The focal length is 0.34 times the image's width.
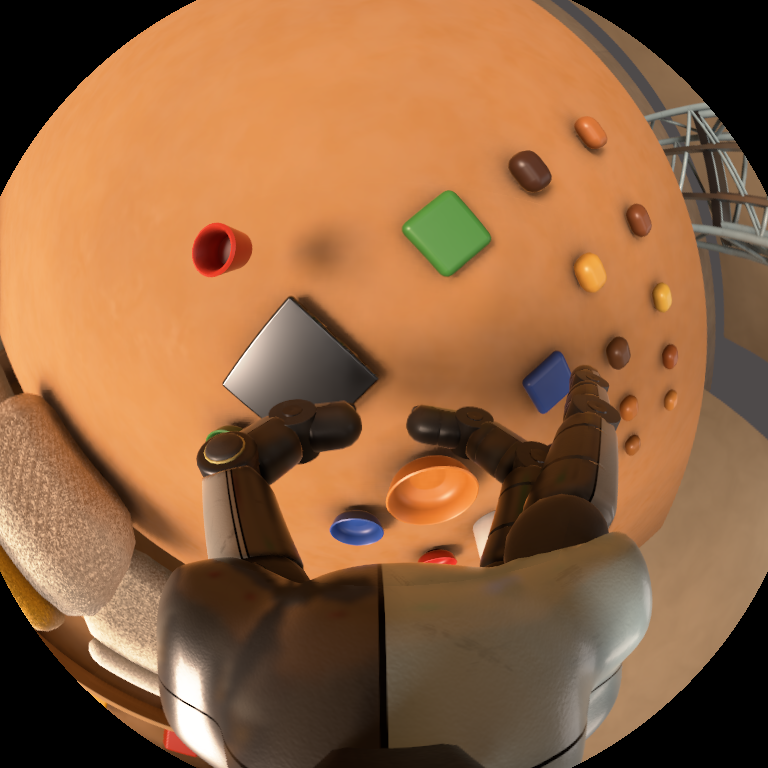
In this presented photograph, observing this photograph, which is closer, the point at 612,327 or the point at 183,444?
the point at 612,327

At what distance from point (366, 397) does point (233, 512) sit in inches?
7.03

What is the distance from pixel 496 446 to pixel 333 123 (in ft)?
0.845

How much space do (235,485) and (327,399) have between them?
0.139 meters

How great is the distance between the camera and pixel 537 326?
211 mm

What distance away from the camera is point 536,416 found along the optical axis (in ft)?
0.843

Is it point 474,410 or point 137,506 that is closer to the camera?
point 474,410

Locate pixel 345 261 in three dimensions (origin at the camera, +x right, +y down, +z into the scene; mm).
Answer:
(-30, -96, 185)

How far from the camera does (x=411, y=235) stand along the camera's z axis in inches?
6.52

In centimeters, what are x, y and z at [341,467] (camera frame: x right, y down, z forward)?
(-4.8, 9.3, 27.6)

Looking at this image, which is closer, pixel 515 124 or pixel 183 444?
pixel 515 124

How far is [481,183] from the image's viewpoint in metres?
0.156

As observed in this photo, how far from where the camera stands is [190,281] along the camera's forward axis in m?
0.179

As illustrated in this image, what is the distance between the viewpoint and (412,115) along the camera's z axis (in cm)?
12.7

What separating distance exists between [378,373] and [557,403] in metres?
0.209

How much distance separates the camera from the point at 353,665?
0.014 m

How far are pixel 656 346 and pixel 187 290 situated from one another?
0.586 meters

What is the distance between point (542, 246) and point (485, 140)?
0.356 ft

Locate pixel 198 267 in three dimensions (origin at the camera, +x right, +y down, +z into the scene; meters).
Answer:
(-0.100, -0.063, 0.104)

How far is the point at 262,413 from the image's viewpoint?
20.7 centimetres

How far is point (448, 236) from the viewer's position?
0.540ft

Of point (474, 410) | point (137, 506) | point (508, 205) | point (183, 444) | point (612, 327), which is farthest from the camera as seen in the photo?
point (137, 506)

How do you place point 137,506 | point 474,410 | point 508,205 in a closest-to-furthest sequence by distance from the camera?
1. point 474,410
2. point 508,205
3. point 137,506
